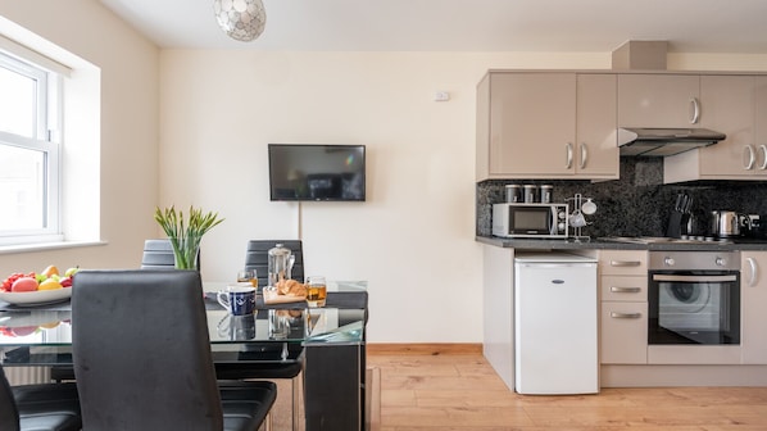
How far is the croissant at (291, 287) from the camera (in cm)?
177.9
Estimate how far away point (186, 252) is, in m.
1.641
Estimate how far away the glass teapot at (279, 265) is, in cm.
191.8
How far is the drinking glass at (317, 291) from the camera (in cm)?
173.8
